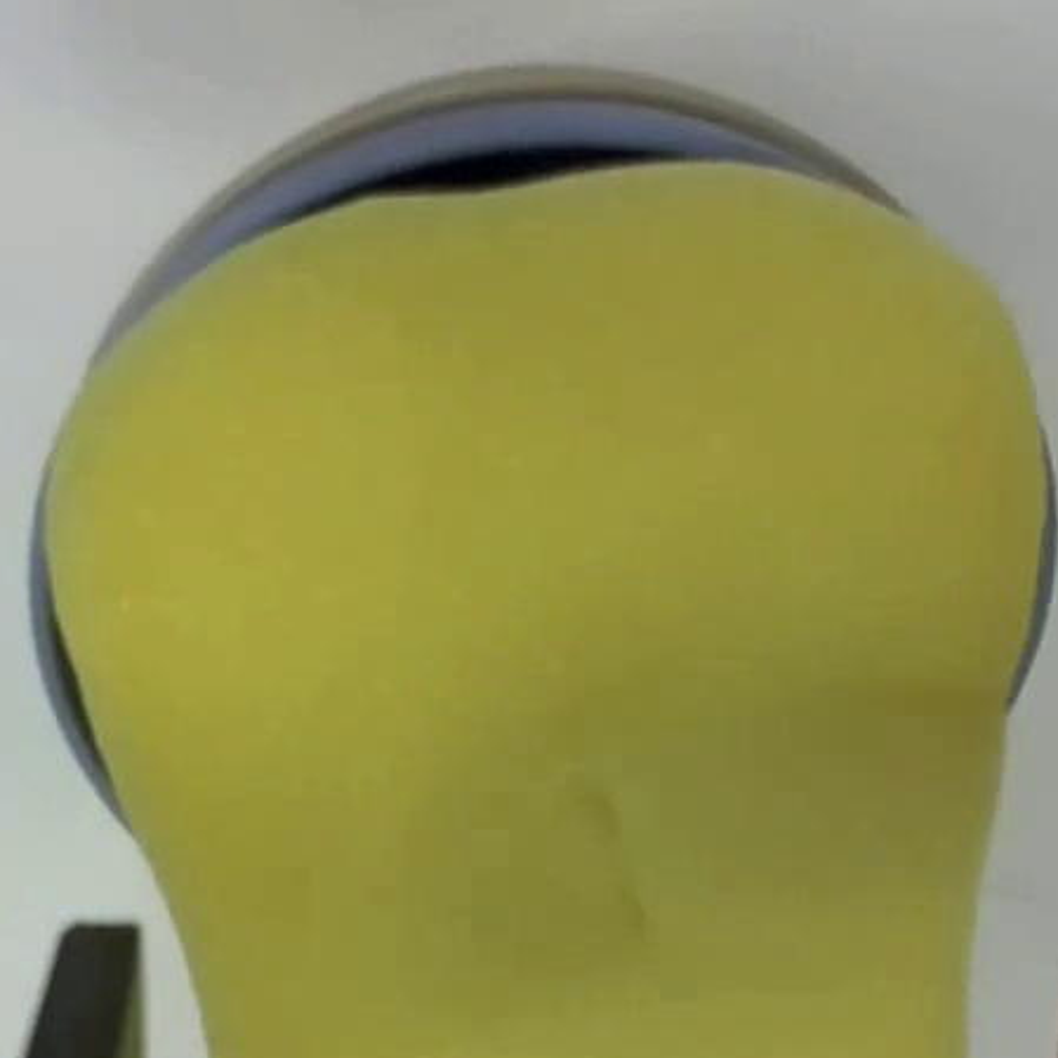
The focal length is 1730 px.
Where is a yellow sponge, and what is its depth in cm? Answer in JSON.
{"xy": [550, 517], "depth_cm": 20.4}
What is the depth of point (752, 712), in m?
0.217
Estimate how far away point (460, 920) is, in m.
0.226
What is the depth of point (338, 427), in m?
0.201
